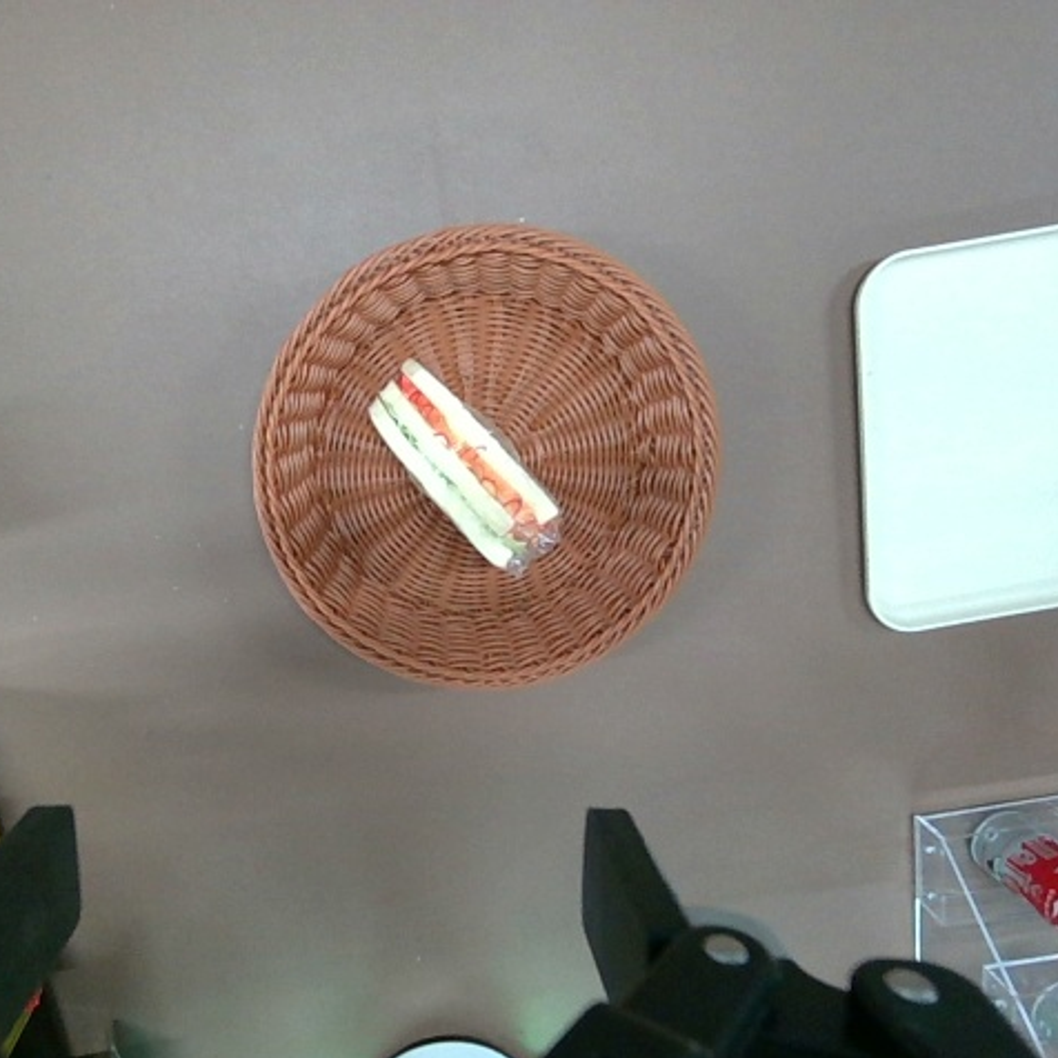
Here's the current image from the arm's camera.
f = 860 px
Q: Quick one: depth of the round red-brown wicker basket (centimetres)?
A: 57.8
Q: Determine whether the round red-brown wicker basket is narrower than 44 centimetres. (yes/no)
A: yes
